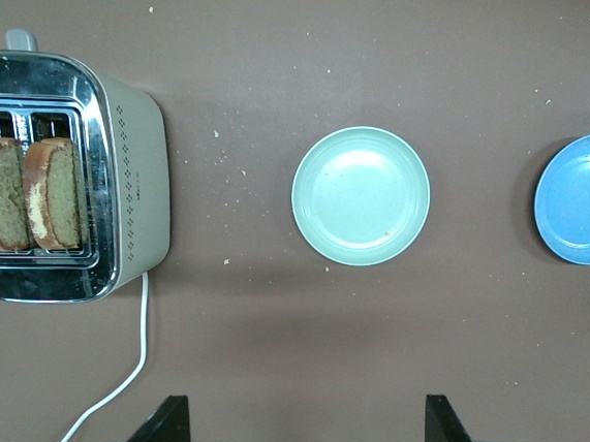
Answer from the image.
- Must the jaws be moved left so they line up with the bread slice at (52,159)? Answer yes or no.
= Yes
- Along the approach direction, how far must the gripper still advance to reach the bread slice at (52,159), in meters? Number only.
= 0.205
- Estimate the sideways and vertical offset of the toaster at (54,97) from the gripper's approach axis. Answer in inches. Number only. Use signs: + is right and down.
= -10.1, -7.5
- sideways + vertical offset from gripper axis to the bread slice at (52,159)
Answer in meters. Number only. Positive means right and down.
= -0.244, -0.129
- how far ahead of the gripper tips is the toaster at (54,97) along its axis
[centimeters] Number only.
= 23.0
